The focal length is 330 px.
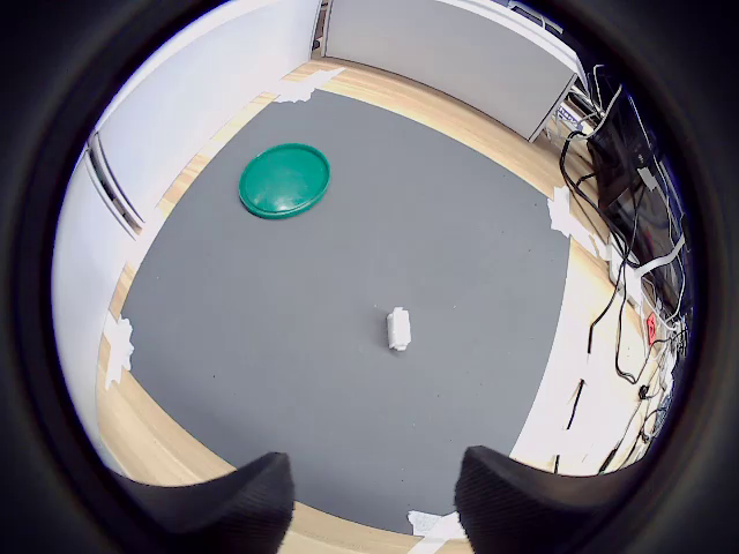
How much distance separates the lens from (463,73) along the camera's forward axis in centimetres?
30.1

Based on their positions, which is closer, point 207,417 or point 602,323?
point 207,417

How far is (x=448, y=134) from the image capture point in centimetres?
32.3

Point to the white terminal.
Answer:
[397,328]

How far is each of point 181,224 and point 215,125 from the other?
0.130 m

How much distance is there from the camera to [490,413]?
23.4 centimetres

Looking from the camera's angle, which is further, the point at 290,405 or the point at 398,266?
the point at 398,266

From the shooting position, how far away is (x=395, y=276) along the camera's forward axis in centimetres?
26.0

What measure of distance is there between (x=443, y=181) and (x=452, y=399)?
0.200 m

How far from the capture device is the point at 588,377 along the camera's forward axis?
0.834ft

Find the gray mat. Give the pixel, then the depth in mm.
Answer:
[462,254], 274 mm

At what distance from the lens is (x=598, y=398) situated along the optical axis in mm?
248

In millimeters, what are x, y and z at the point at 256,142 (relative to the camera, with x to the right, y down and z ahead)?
(-122, -151, 289)

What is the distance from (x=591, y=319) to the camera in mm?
276

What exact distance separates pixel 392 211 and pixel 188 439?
276 millimetres

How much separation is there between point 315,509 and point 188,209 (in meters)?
0.297

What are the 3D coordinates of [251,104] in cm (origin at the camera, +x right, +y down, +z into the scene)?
(-15.2, -22.8, 31.0)

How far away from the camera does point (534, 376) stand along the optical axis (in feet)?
0.815
